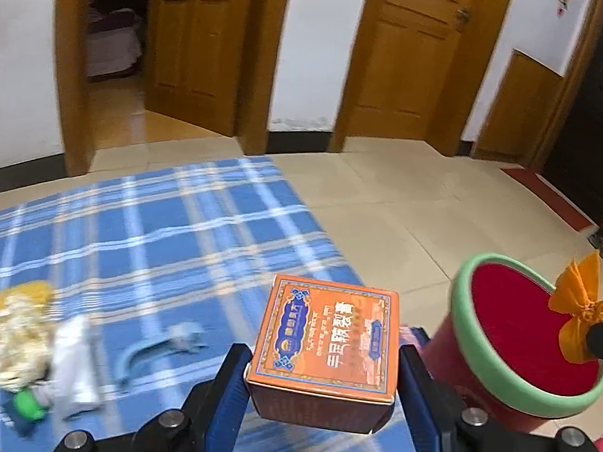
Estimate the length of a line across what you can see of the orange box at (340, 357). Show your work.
Physical span ≈ 4.6 cm
Edges: (256, 345), (397, 365)
Apparent span = √((397 − 256)² + (365 − 345)²) = 142 px
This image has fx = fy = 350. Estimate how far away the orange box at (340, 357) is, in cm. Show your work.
Distance from the camera = focal length × physical span / apparent span = 350 × 4.6 / 142 = 11.3 cm
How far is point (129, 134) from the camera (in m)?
1.603
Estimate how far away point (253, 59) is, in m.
1.318
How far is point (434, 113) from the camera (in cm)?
214.1
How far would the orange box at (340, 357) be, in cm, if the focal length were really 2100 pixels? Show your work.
Distance from the camera = focal length × physical span / apparent span = 2100 × 4.6 / 142 = 68.0 cm
